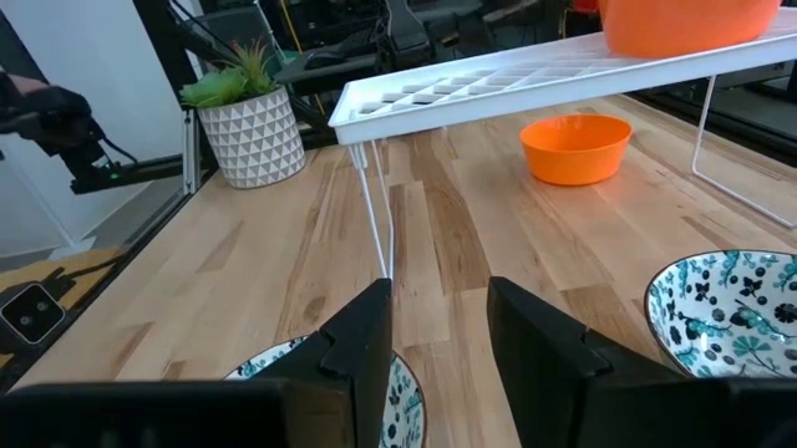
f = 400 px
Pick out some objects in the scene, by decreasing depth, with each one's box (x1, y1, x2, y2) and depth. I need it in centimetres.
1. green succulent plant: [179, 40, 279, 108]; 59.2 cm
2. white geometric plant pot: [198, 87, 305, 188]; 58.2 cm
3. orange bowl: [519, 114, 633, 185]; 49.2 cm
4. floral patterned bowl: [645, 250, 797, 377]; 23.3 cm
5. floral patterned bowl: [225, 337, 426, 448]; 20.0 cm

